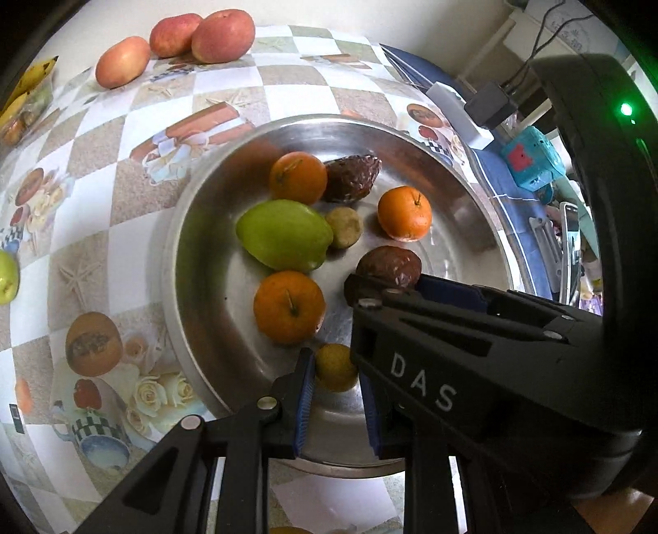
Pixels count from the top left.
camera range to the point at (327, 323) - 151 mm
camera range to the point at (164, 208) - 135 mm
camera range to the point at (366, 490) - 127 mm
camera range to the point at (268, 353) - 134 mm
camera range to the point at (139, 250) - 124 mm
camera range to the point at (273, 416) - 69 mm
